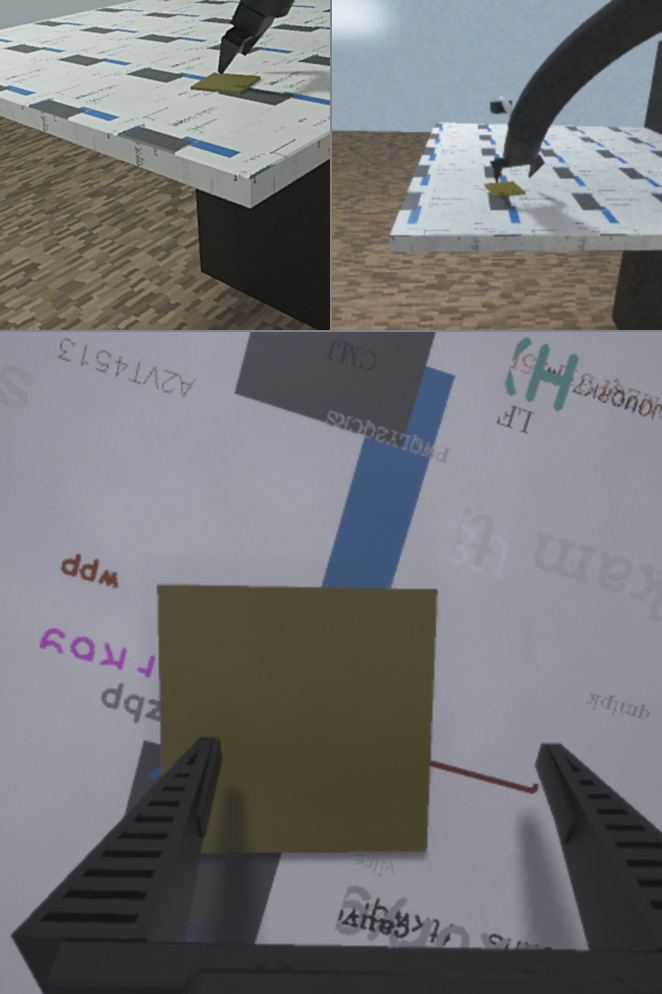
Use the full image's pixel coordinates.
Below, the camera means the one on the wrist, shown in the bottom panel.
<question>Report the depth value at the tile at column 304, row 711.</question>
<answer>144 mm</answer>
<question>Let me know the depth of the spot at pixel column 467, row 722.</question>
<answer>150 mm</answer>
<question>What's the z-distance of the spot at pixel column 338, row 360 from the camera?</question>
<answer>137 mm</answer>
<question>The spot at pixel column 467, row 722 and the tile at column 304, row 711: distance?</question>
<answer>41 mm</answer>
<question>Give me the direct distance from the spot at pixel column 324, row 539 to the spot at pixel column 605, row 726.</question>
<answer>85 mm</answer>
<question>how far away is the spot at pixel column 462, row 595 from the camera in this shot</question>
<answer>146 mm</answer>
